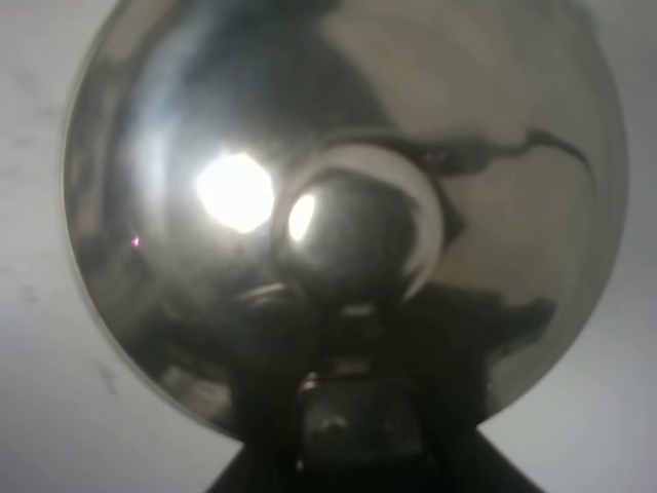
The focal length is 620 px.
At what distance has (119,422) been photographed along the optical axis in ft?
0.870

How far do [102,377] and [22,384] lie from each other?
32mm

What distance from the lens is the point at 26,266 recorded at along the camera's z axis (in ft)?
0.832

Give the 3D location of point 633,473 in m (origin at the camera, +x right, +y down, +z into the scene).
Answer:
(0.138, 0.103, 0.287)

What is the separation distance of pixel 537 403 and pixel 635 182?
0.105 meters

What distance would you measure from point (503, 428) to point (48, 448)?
195 millimetres

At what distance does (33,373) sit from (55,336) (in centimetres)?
1.8

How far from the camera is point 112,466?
267 millimetres

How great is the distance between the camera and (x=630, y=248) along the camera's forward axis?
0.274m

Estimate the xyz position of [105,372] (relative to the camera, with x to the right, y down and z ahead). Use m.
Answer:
(-0.094, 0.052, 0.262)

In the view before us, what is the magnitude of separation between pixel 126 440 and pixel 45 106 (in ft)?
0.459

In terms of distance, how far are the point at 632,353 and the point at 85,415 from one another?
0.780ft

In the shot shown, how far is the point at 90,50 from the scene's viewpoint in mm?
245

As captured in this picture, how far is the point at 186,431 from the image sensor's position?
268 mm

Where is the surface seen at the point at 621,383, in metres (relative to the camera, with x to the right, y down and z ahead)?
(0.130, 0.060, 0.281)

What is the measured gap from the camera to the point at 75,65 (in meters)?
0.246

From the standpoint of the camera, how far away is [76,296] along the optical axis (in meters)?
0.257

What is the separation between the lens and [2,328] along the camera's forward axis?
256mm
